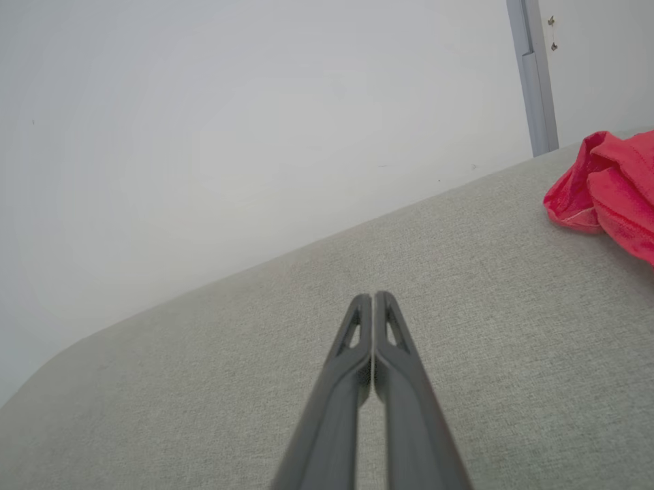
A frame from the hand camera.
As for the spot at (642, 243) and the spot at (161, 446), the farther away is the spot at (161, 446).
Measured from the camera, the closer of the spot at (350, 128) and the spot at (589, 259) is the spot at (589, 259).
Of the spot at (653, 466) and the spot at (482, 208), the one sitting further away is the spot at (482, 208).
Measured from the camera, the spot at (417, 20) is 484mm away.
